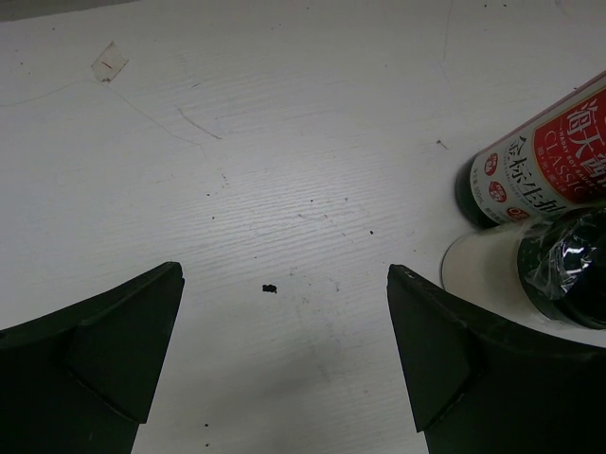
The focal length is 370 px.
[request] The surface at 375,284 — depth (centimetres)? Round it. Don't use digits.
[reply] Twenty-seven centimetres.
[request] The jar located at 559,270 — depth (centimetres)? Round it. Don't use digits.
[reply] Seventeen centimetres.
[request] The tall bottle located at 544,156 — depth (centimetres)? Round it. Don't use digits.
[reply] Nineteen centimetres.
[request] The surface at 219,249 — depth (centimetres)? Round it. Don't use digits.
[reply] Twenty-seven centimetres.
[request] The surface at 336,137 — depth (centimetres)? Round it. Don't use digits.
[reply] Twenty-nine centimetres.
[request] The surface at 185,86 — depth (centimetres)? Round it. Don't use digits.
[reply] Twenty-nine centimetres.
[request] What's the 3D distance the tall bottle located at 544,156 to the jar located at 559,270 (centimetres)? Round it. Don't use digits.
[reply] Six centimetres.
[request] Work out how far the surface at 293,147 is from the camera's viewpoint. [centimetres] Round it. Don't use digits.
[reply] Twenty-eight centimetres.
